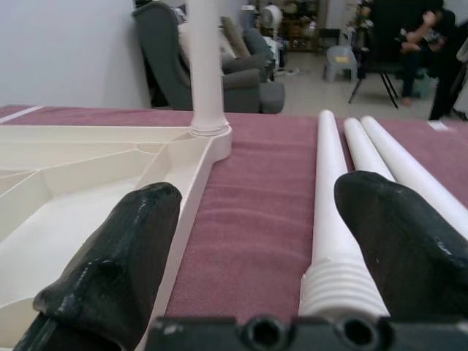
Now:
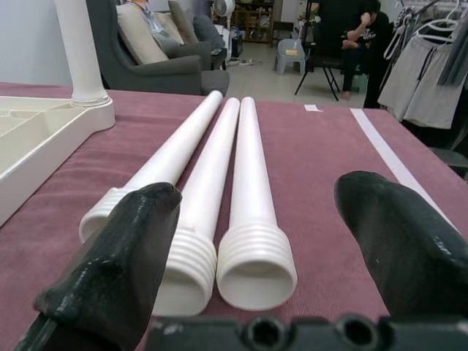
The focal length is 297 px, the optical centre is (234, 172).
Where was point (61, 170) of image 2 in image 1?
[201, 211]
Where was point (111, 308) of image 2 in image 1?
on the gripper
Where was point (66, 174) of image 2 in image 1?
[209, 217]
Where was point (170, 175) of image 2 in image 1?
hidden
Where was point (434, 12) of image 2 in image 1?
out of view
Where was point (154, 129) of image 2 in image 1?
[275, 157]
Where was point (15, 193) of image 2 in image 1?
[181, 249]
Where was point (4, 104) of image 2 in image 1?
[127, 136]
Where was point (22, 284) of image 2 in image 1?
out of view
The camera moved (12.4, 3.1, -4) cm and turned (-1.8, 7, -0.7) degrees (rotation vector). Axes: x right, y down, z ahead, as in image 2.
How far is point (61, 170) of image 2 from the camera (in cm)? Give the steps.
In image 1: (201, 211)
Lens distortion: small
With the camera's turn undone = (201, 211) rotated by (1.8, -7, 0.7) degrees = (163, 202)
Parallax in x = 163 - 61 = 102 px
Pixels from centre = 163 - 234 = -71 px
Depth = (focal length · move right - pixels from centre · move ahead) / parallax = (297 · 12.4 - (-71) · (-4)) / 102 = (3682.8 - 284) / 102 = 3398.8 / 102 = 33.3 cm
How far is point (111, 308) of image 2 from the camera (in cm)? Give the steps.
In image 1: it moves with the camera, so can't triangulate
Depth by eye ≈ 6.4 cm
